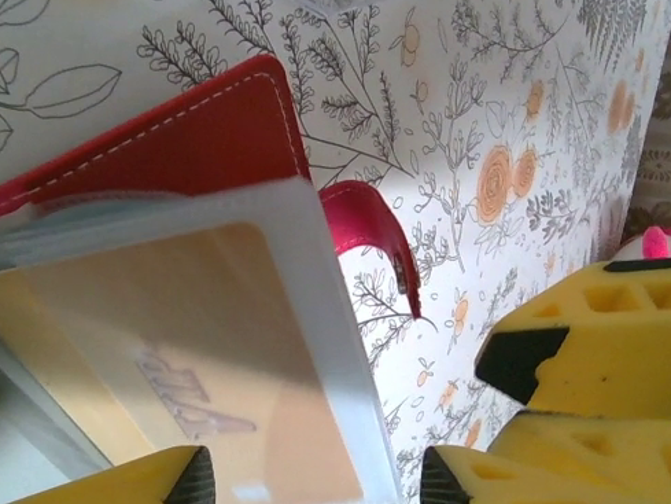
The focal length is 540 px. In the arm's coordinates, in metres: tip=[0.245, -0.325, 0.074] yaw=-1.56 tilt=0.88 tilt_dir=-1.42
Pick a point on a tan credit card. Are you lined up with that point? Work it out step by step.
Tan credit card: pixel (181, 357)
Going straight down, the gripper lands at: (206, 407)
Error right in the picture ≈ -0.007 m
Error up in the picture ≈ 0.016 m
Picture right, in the arm's axes = (cos(yaw), sin(yaw)) = (cos(-1.56), sin(-1.56)) = (0.011, -1.000)
Picture up, in the arm's axes = (-sin(yaw), cos(yaw)) = (1.000, 0.011)
Move = error right × picture right + error up × picture up = -0.007 × (0.011, -1.000) + 0.016 × (1.000, 0.011) = (0.016, 0.007) m
Goal = tip + move = (0.245, -0.325) + (0.016, 0.007) = (0.261, -0.318) m
Distance to move = √(0.016² + 0.007²) = 0.017 m
Lined up (within 0.02 m)? 0.017 < 0.02, so yes
